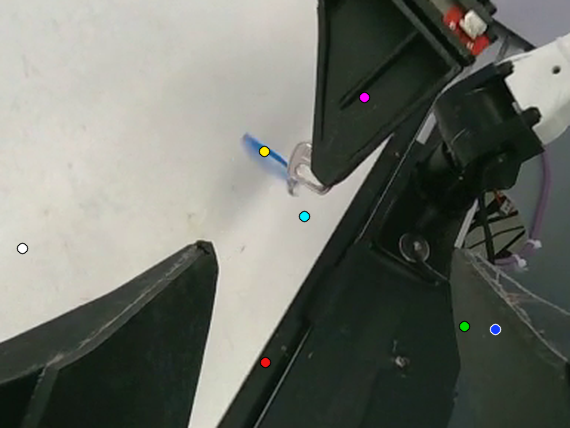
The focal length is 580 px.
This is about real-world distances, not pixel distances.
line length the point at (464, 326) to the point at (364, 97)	13.8 centimeters.
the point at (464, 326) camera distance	12.8 centimeters.
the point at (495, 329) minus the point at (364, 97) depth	-14.4 centimeters.
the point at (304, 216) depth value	50.9 centimeters.
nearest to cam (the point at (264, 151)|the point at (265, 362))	The point at (265, 362).
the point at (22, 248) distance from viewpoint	43.4 centimeters.
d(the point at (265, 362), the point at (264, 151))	18.8 centimeters.
